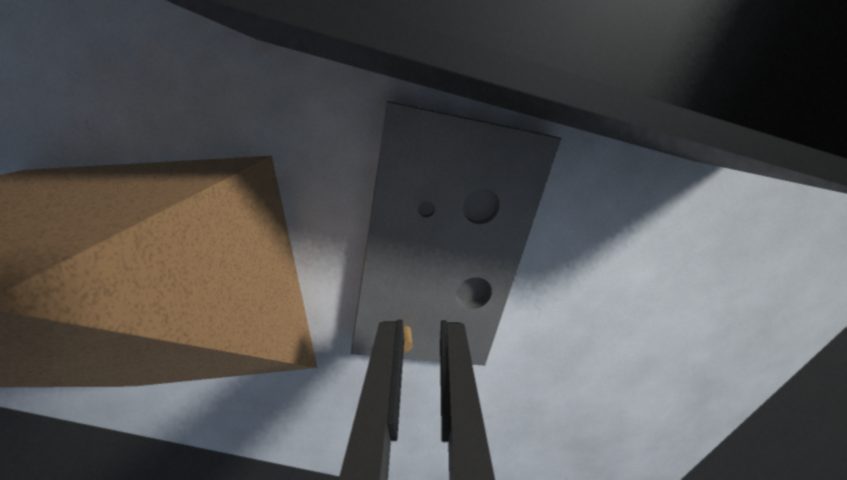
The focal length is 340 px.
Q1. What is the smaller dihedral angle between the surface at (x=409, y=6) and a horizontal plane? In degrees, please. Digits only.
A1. 0

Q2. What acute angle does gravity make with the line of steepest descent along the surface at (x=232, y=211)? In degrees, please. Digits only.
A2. 0

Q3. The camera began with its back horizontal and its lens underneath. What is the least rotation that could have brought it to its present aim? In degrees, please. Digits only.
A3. 24

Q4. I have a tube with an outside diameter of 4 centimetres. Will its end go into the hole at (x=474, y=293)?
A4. No

